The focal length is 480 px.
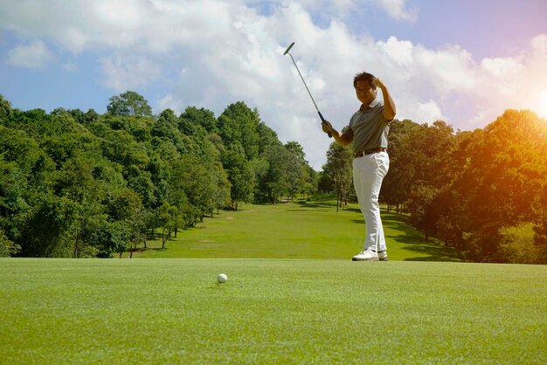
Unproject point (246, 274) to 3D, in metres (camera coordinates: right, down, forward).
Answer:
(-0.35, 1.23, 6.39)

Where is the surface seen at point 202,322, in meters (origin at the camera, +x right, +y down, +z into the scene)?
(-0.51, 1.00, 3.43)

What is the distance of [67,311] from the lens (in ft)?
12.5

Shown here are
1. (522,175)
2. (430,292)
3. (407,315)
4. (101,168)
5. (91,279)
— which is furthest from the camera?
(101,168)

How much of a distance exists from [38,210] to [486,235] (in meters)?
45.2

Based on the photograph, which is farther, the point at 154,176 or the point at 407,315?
the point at 154,176

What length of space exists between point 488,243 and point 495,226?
1.58m

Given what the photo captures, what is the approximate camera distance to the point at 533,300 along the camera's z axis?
4457 mm

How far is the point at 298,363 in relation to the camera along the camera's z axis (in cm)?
259

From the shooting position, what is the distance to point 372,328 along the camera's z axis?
130 inches

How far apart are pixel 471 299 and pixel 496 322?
3.10 feet

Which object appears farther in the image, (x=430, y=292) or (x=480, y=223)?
(x=480, y=223)

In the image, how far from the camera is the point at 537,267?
8773 millimetres

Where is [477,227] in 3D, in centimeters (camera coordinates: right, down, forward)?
(1827, 403, 4306)

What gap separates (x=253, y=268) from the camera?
7473 millimetres

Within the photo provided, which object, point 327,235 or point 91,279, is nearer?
point 91,279

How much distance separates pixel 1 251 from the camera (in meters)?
45.8

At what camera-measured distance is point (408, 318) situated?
364 centimetres

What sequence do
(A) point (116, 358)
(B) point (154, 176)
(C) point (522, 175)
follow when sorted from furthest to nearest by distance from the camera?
(B) point (154, 176) > (C) point (522, 175) > (A) point (116, 358)

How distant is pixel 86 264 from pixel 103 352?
6850 millimetres

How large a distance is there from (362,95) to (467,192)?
40.6 metres

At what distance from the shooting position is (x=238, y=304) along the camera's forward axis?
4090 millimetres

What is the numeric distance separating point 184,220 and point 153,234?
536 cm
